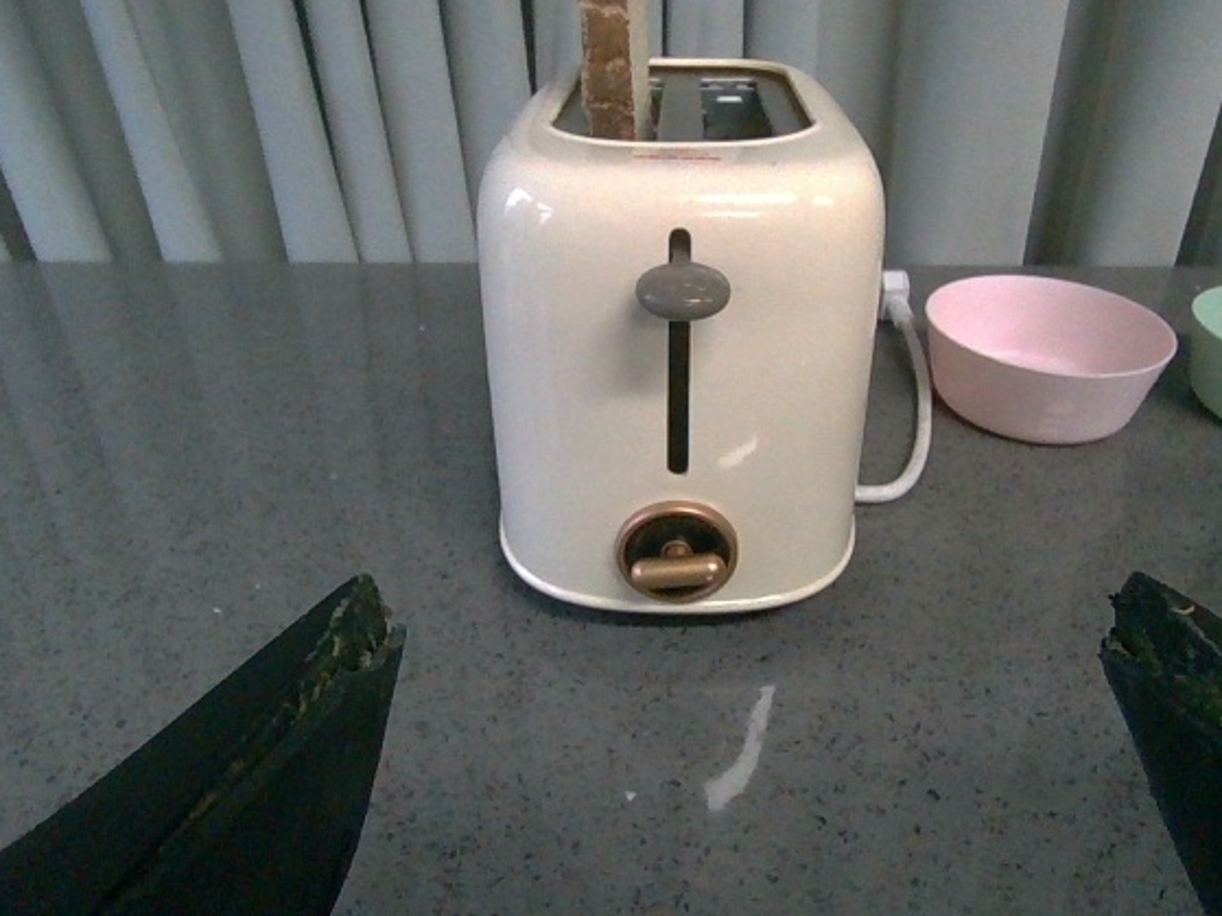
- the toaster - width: 4.6 inches.
